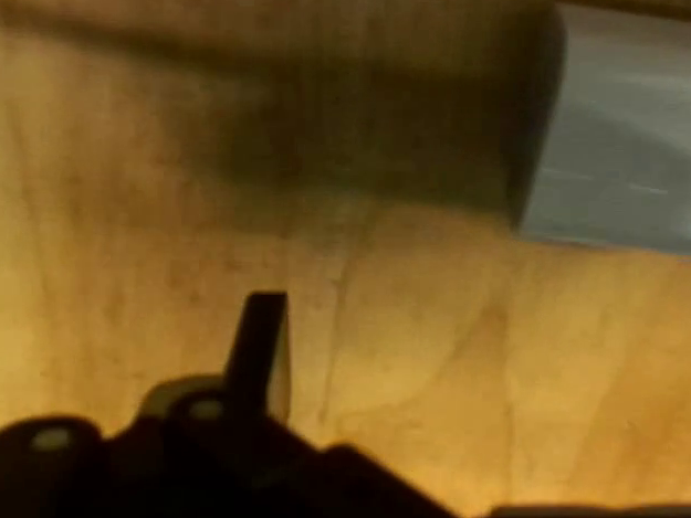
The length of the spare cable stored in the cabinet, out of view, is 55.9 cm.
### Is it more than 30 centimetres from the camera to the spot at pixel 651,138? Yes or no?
no

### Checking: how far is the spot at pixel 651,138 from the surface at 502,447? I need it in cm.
about 12.0 centimetres

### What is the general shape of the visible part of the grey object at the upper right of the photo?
Roughly rectangular and block-like

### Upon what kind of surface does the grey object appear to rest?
A wooden surface

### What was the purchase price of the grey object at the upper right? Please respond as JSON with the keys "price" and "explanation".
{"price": null, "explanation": "The price cannot be determined from the photo."}

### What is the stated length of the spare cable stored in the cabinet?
The stated length of the spare cable is 55.9 cm.

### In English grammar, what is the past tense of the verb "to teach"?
The past tense of "to teach" is "taught".

